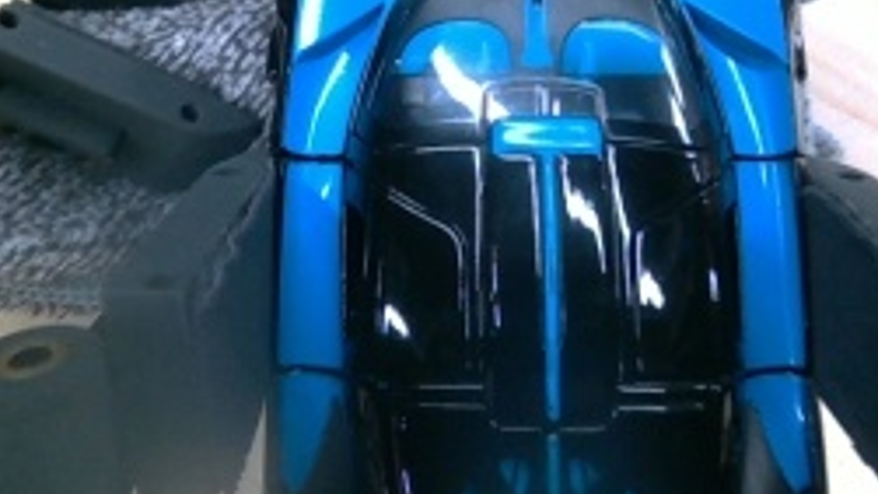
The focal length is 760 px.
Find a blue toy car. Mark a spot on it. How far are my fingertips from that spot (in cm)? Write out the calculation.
Where the fingertips would meet: pixel (520, 198), depth ≈ 11.2 cm
Blue toy car: pixel (547, 408), depth ≈ 7.6 cm
Ahead = object depth - fingertip depth = 7.6 - 11.2 = -3.6 cm
Right of the fingertips ≈ 0.0 cm
Down from the fingertips ≈ 1.9 cm
Distance = sqrt(ahead^2 + right^2 + down^2) = sqrt((-3.6)^2 + 0.0^2 + 1.9^2) = 4.1 cm
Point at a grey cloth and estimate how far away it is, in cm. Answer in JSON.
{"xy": [36, 222], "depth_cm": 13.1}
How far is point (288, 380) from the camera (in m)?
0.079
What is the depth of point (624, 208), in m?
0.078
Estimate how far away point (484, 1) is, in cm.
8.4
